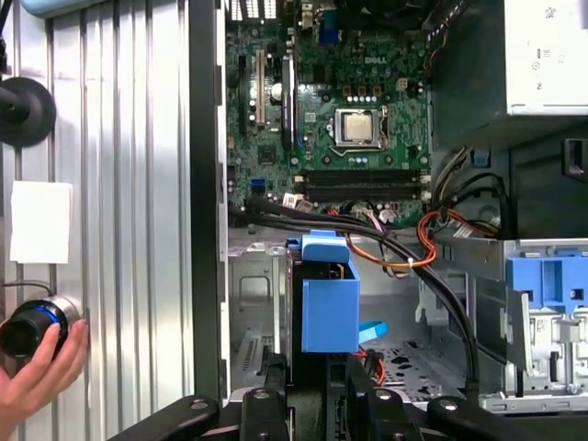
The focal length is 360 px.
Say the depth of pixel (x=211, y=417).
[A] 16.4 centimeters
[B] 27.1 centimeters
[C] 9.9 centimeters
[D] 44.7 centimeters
C
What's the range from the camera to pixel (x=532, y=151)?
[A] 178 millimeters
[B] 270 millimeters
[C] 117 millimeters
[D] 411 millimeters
D
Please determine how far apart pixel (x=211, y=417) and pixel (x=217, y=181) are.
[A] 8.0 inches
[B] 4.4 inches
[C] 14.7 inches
A
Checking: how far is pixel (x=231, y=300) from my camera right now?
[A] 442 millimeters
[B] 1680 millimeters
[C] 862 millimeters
A
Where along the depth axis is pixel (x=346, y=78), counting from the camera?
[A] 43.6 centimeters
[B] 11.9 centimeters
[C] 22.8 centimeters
A
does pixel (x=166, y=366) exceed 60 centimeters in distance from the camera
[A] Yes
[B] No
B
